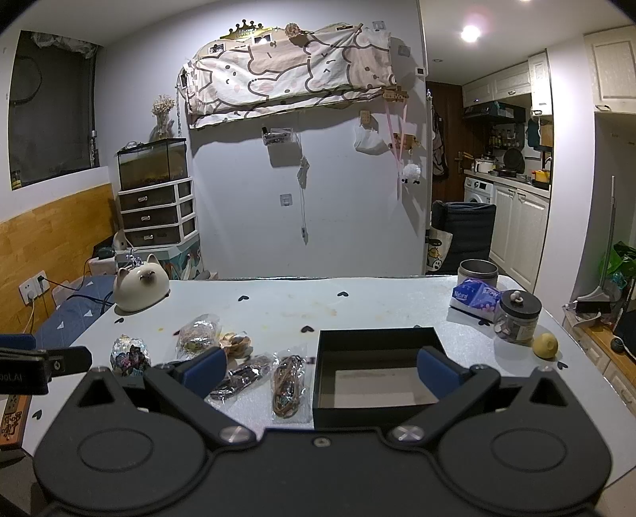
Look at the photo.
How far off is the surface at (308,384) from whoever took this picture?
Approx. 0.5 meters
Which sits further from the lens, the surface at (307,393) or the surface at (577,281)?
The surface at (577,281)
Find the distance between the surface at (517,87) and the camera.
Approx. 1.7 meters
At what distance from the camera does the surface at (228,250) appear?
Approx. 1.5 meters
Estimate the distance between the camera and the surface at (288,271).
Approx. 1.5 meters
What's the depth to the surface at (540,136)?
Approx. 1.7 meters
